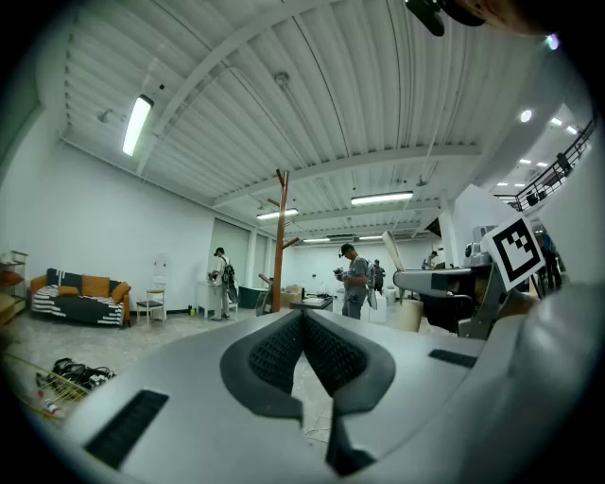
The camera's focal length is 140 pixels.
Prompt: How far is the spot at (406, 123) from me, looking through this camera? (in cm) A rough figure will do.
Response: approx. 147 centimeters

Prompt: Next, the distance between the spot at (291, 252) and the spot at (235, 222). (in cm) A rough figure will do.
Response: approx. 306 centimeters

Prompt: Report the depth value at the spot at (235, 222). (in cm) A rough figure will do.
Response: approx. 517 centimeters

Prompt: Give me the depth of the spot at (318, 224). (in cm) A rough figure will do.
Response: approx. 587 centimeters

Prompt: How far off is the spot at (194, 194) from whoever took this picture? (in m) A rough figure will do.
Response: approx. 3.35 meters

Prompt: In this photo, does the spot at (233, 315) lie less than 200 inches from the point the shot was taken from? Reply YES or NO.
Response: YES

